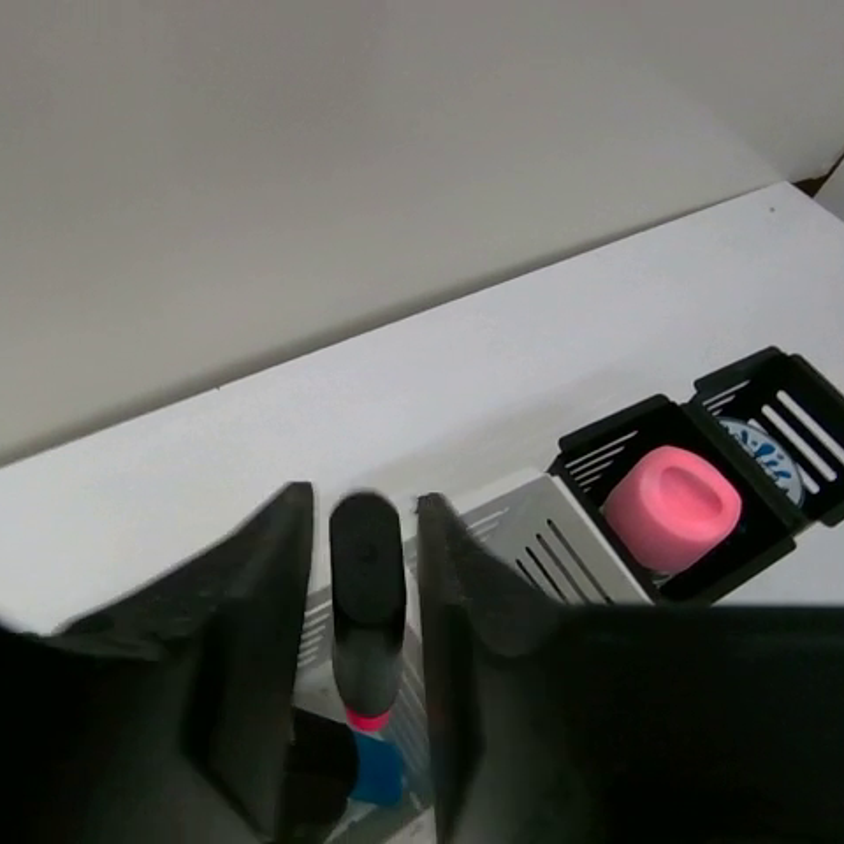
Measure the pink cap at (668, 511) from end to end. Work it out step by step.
Actual size: about 4.4 cm
Endpoints: (630, 550), (712, 468)
Apparent size = sqrt((712 - 630)^2 + (550 - 468)^2) = 116 px
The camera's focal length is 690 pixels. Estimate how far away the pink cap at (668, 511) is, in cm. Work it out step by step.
Distance from the camera = focal length * actual size / apparent size = 690 * 4.4 / 116 = 26.2 cm
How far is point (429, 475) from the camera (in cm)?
39.6
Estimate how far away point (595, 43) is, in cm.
36.7
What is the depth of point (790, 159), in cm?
65.1
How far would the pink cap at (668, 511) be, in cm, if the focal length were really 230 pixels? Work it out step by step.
Distance from the camera = focal length * actual size / apparent size = 230 * 4.4 / 116 = 8.7 cm
